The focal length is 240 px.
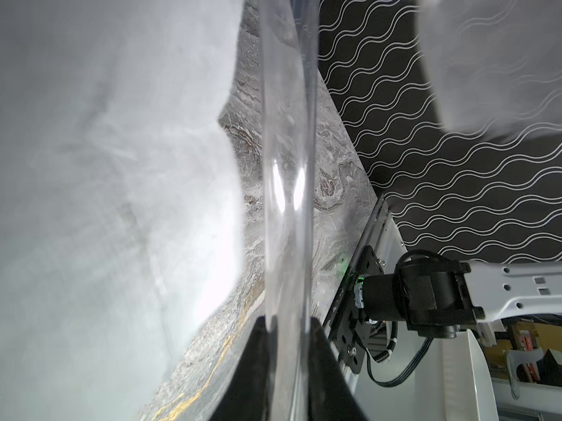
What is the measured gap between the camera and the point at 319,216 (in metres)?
0.369

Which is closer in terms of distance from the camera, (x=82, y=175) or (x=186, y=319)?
(x=82, y=175)

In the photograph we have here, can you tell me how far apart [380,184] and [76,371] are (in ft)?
1.979

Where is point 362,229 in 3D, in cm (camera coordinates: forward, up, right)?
(46.9, -3.6, 16.5)

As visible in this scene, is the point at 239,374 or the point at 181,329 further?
the point at 181,329

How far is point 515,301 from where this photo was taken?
0.823ft

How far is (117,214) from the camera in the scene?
17.6 cm

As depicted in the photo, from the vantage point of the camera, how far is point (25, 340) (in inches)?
5.27

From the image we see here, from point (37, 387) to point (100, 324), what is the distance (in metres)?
0.034

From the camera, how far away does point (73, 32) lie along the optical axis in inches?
7.12

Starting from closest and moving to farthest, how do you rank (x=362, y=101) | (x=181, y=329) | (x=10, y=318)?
1. (x=10, y=318)
2. (x=181, y=329)
3. (x=362, y=101)

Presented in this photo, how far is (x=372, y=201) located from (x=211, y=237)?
426 millimetres

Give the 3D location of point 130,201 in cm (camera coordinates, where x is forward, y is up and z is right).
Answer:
(18.3, 0.7, -11.4)

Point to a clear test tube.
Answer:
(288, 145)

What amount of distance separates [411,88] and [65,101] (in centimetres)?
54.7

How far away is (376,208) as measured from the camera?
1.774 ft

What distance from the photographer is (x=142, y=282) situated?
7.00 inches

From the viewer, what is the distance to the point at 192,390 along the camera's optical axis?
18.6 centimetres
